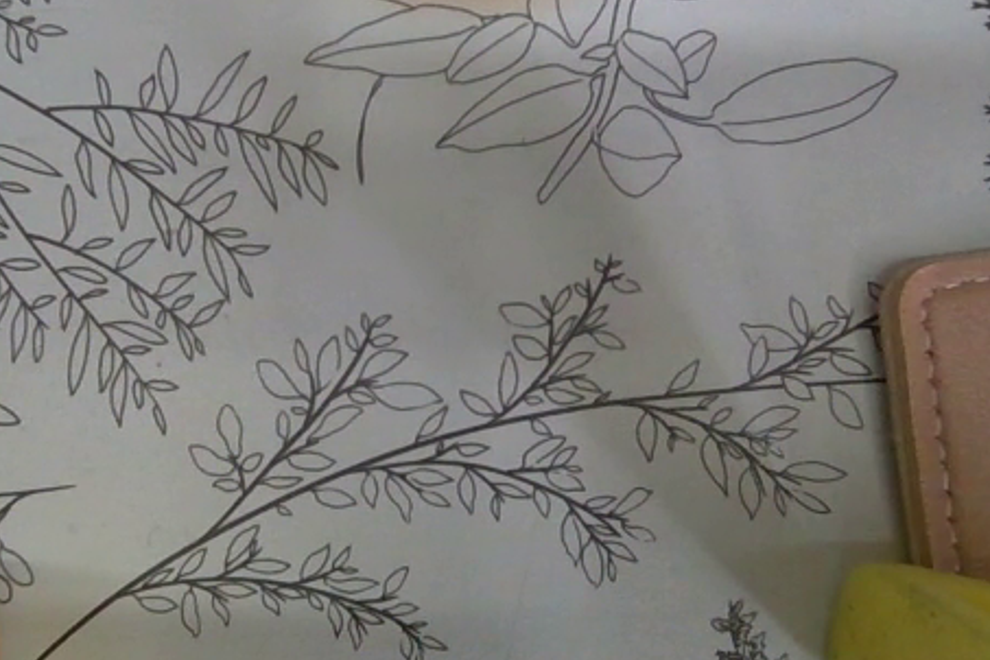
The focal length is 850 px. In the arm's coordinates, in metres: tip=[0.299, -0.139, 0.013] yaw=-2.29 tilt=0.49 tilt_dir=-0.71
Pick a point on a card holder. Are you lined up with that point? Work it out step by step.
Card holder: pixel (975, 324)
Spot straight below the gripper: (415, 612)
Offset right in the image ≈ 0.059 m
Offset up in the image ≈ 0.031 m
Image right, in the arm's axes = (cos(yaw), sin(yaw)) = (cos(-2.29), sin(-2.29)) = (-0.659, -0.752)
Image up, in the arm's axes = (-sin(yaw), cos(yaw)) = (0.752, -0.659)
Move = offset right * image right + offset up * image up = 0.059 * (-0.659, -0.752) + 0.031 * (0.752, -0.659) = (-0.016, -0.065) m
New position = tip + move = (0.299, -0.139) + (-0.016, -0.065) = (0.283, -0.204) m
Length of the move = sqrt((-0.016)^2 + (-0.065)^2) = 0.067 m
Lined up (within 0.02 m)? 0.067 >= 0.02, so no
